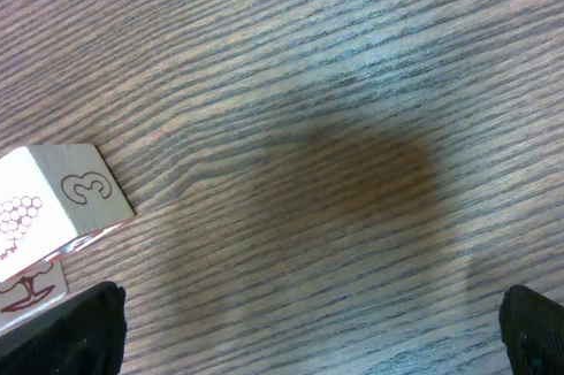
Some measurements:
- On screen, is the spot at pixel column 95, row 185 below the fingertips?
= no
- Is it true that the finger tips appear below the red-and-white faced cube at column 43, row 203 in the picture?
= yes
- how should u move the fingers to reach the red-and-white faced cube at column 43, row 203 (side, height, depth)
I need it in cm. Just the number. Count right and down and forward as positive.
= (-8.1, -1.7, 2.0)
